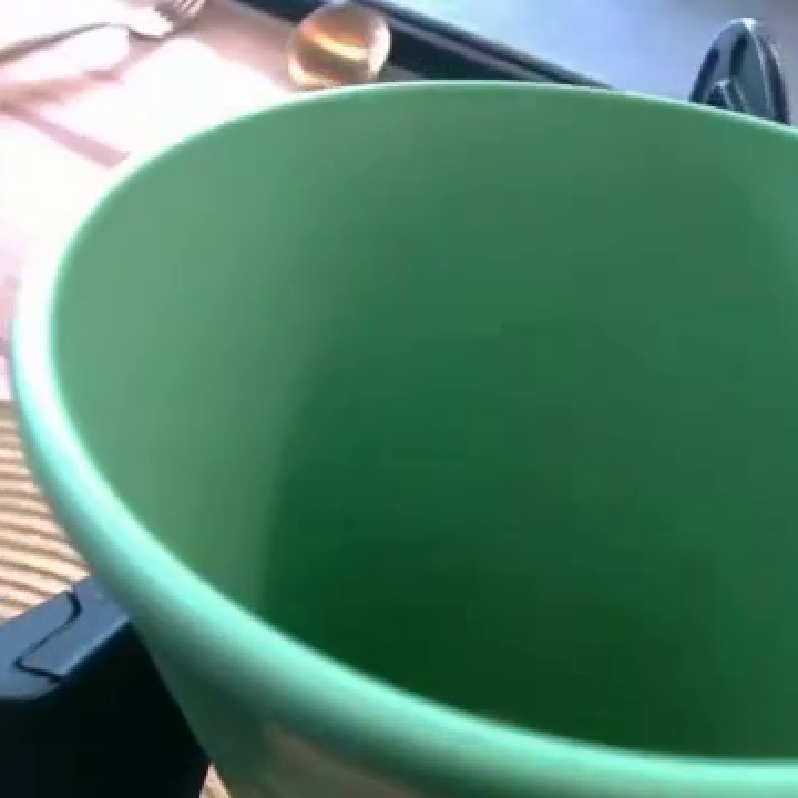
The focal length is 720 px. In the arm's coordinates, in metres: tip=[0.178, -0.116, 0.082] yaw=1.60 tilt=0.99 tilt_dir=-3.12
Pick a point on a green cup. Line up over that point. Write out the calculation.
Green cup: at (579, 420)
Spot straight below the gripper: (477, 693)
Gap right in the picture ≈ 0.009 m
Gap up in the picture ≈ 0.013 m
Picture right, in the arm's axes = (cos(yaw), sin(yaw)) = (cos(1.60), sin(1.60)) = (-0.029, 1.000)
Picture up, in the arm's axes = (-sin(yaw), cos(yaw)) = (-1.000, -0.029)
Move = gap right · picture right + gap up · picture up = 0.009 · (-0.029, 1.000) + 0.013 · (-1.000, -0.029) = (-0.013, 0.009) m
Goal = tip + move = (0.178, -0.116) + (-0.013, 0.009) = (0.165, -0.107) m
Distance to move = √((-0.013)² + 0.009²) = 0.016 m
Lined up before the move (within 0.02 m)? 0.016 < 0.02, so yes
